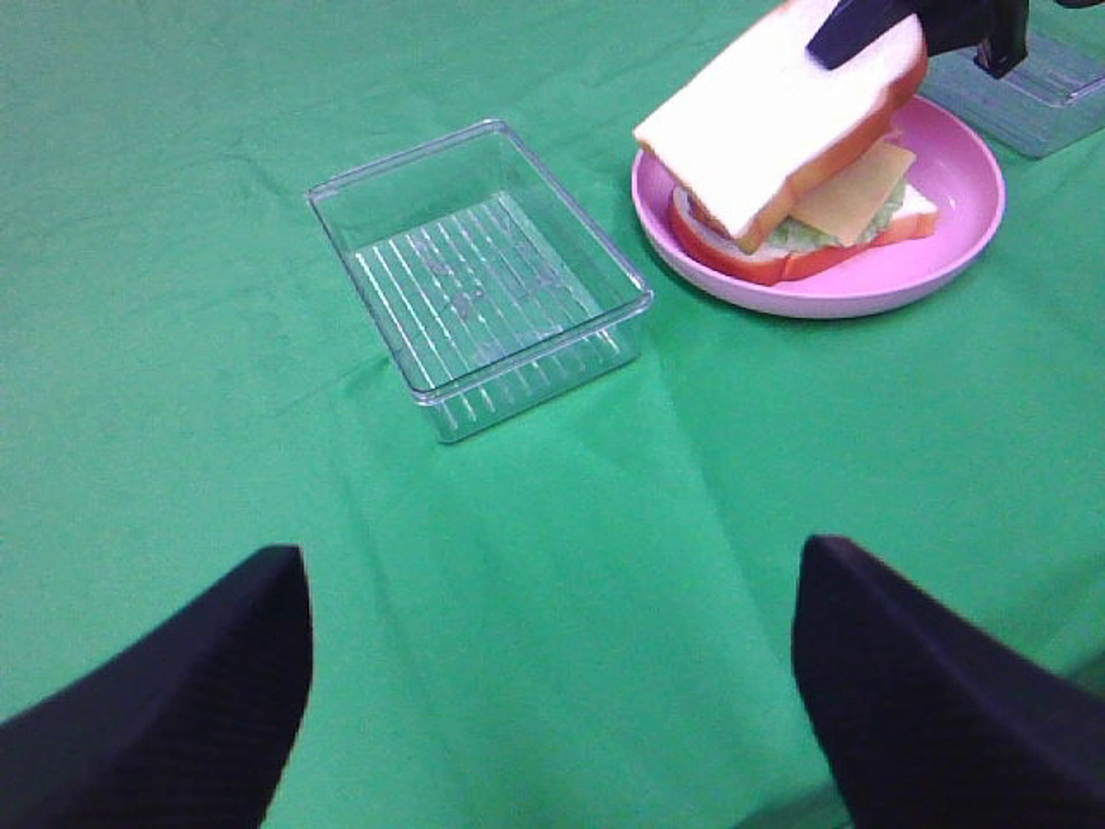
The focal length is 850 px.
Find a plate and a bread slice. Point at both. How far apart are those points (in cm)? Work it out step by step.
Plate: at (957, 171), depth ≈ 51.6 cm
Bread slice: at (765, 125), depth ≈ 42.6 cm
Difference across the image ≈ 13.7 cm
Depth difference = 51.6 − 42.6 = 9.0 cm
Straight-line distance = √(difference across the image² + depth difference²) = √(13.7² + 9.0²) = 16.4 cm
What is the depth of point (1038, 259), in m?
0.488
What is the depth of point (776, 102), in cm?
42.2
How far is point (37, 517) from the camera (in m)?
0.436
